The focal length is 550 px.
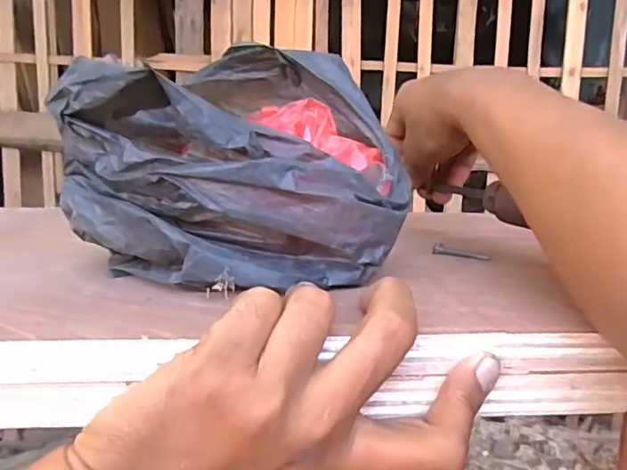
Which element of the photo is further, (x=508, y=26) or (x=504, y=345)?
(x=508, y=26)

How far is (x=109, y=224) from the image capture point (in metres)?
0.272

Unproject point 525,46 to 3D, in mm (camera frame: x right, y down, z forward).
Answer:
(685, -610, 1790)

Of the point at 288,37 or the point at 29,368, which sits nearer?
the point at 29,368

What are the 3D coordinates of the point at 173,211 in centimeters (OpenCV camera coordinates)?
(-6.8, -1.1, 26.9)

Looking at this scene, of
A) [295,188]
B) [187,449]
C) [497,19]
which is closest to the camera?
[187,449]

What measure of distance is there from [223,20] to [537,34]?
101.5 cm

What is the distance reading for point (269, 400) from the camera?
0.604 feet

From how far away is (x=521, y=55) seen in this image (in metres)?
1.794

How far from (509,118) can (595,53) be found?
1.815 m

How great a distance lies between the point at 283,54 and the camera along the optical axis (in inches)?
11.91

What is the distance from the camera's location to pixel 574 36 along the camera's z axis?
1.772 meters

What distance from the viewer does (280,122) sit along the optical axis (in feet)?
1.010

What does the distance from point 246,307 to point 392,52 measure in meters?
1.742

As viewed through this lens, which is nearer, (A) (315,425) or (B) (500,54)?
(A) (315,425)

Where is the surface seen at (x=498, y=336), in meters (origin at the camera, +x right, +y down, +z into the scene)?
(0.075, 0.041, 0.223)

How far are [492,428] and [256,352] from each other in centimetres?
201.1

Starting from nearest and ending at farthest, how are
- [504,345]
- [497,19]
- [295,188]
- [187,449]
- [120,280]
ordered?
[187,449], [504,345], [295,188], [120,280], [497,19]

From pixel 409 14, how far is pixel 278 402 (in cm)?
180.9

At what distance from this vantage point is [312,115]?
11.83 inches

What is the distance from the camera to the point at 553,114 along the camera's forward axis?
0.267 m

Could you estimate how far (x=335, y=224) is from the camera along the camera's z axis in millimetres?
256

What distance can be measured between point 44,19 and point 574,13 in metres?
1.728
